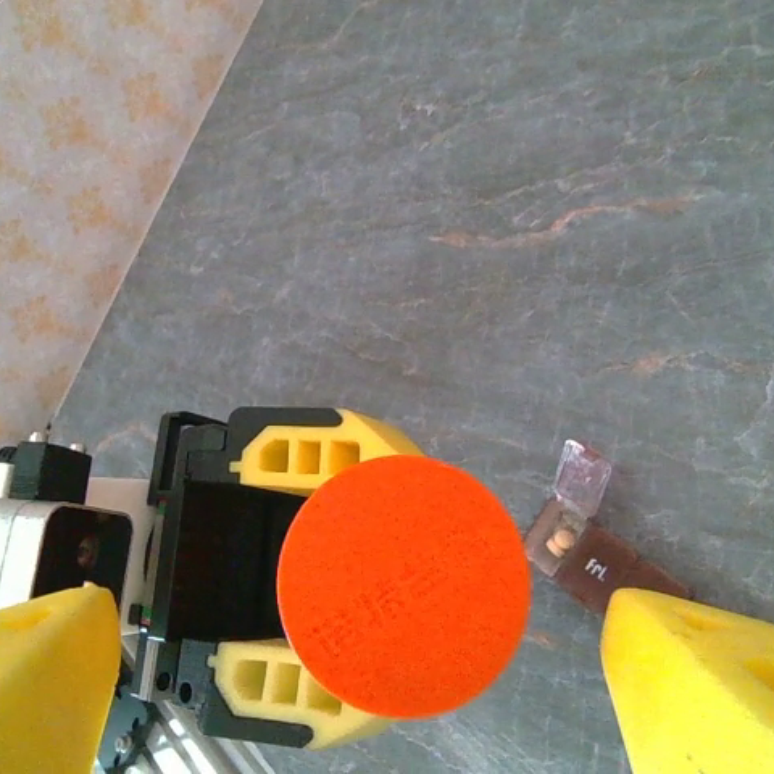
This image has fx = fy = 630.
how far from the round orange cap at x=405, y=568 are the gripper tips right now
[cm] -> 3.0
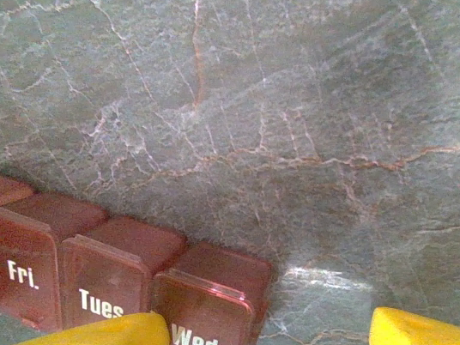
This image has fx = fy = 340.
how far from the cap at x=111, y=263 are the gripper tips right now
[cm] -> 4.5
